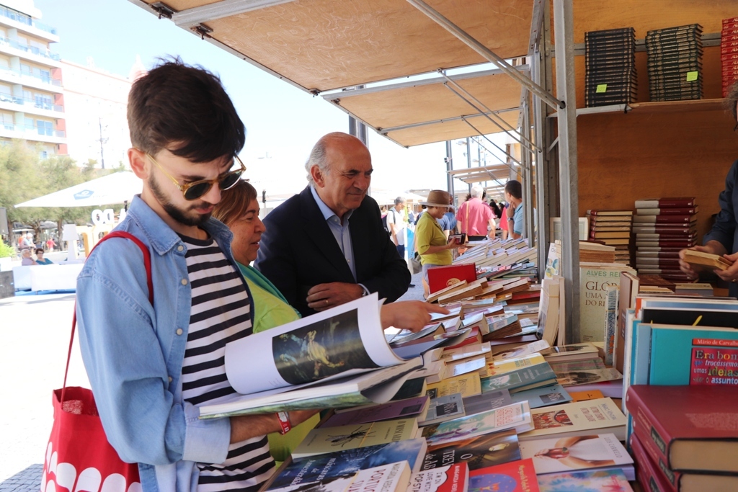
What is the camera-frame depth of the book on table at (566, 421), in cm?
110.1
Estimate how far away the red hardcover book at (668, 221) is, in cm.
317.0
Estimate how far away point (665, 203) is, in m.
3.180
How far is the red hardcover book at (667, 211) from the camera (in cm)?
316.6
